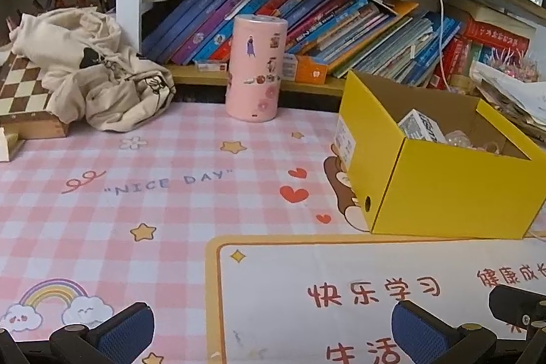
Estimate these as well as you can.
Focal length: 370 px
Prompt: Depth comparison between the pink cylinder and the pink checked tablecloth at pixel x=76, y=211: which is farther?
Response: pink cylinder

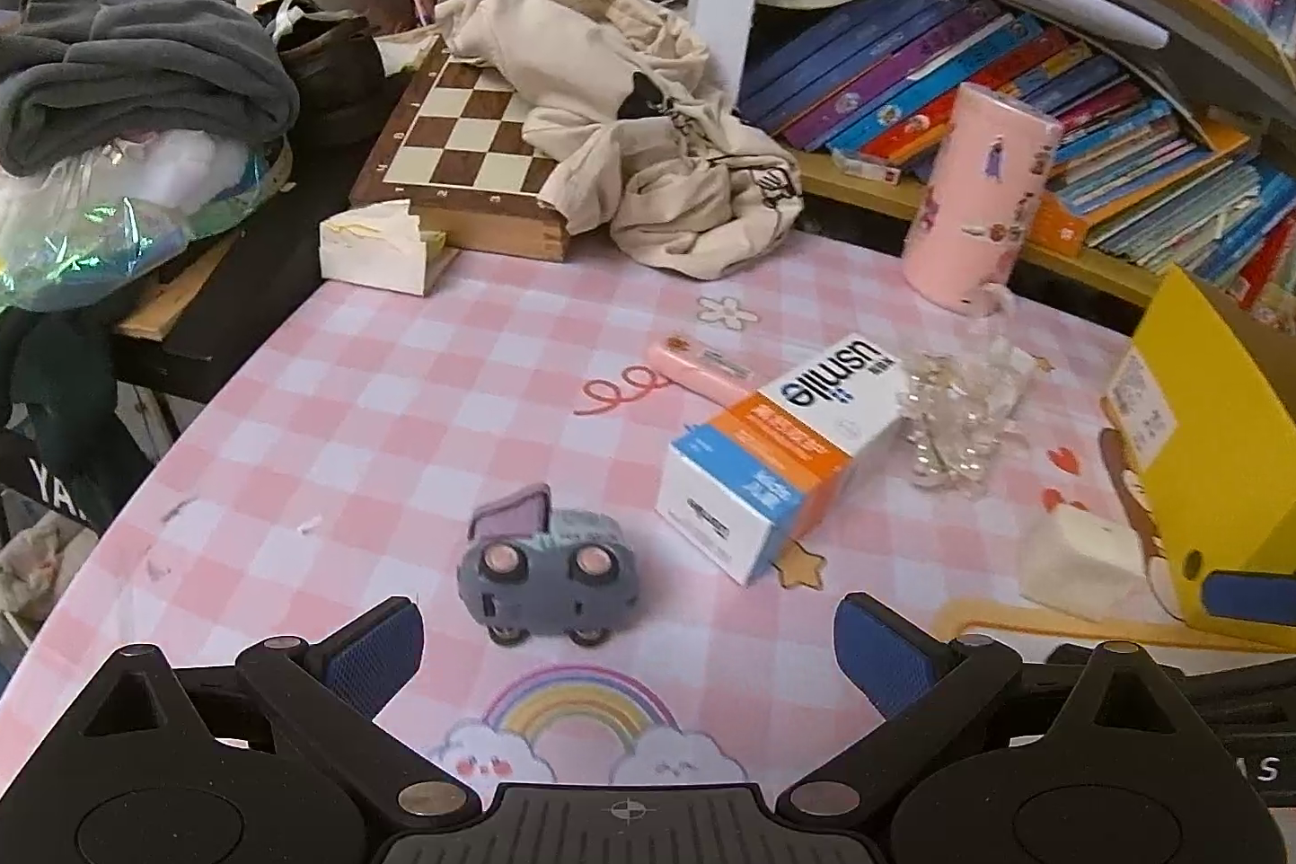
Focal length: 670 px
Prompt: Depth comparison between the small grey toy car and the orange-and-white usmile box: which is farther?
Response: orange-and-white usmile box

